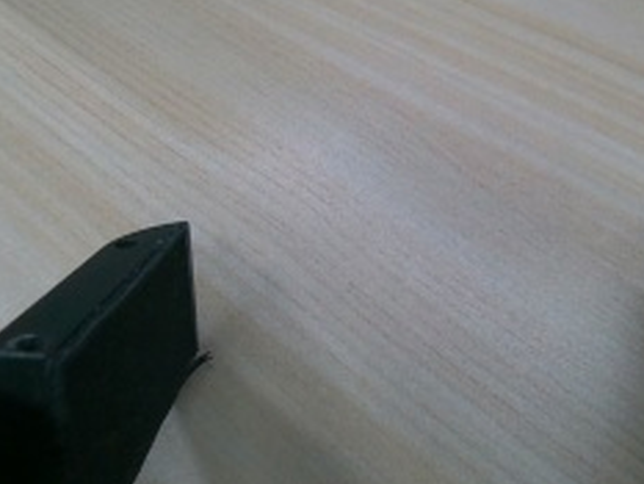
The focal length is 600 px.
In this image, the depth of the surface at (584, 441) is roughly 93 millimeters.
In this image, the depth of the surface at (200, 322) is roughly 108 millimeters.
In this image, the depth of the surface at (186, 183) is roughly 119 millimeters.
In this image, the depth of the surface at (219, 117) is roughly 126 millimeters.
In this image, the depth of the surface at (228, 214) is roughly 116 millimeters.
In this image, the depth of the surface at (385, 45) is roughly 131 millimeters.
